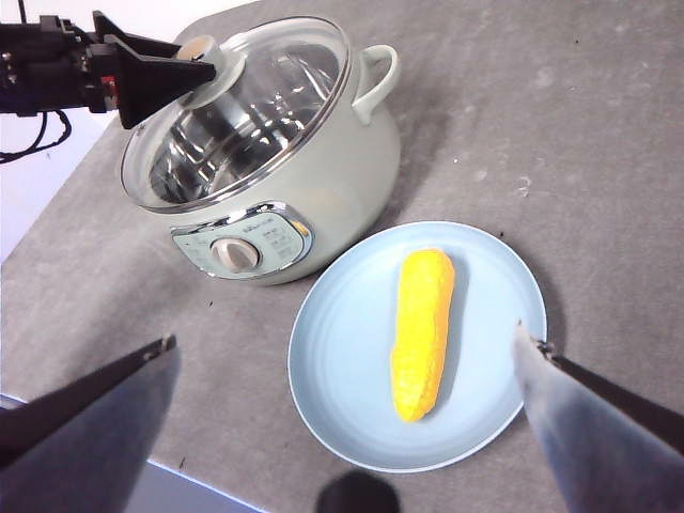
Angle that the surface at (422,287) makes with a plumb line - 80°
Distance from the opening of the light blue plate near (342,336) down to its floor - 19 mm
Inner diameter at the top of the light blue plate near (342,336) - 192 mm
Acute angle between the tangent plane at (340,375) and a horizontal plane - 3°
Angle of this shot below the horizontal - 46°
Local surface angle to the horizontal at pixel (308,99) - 65°
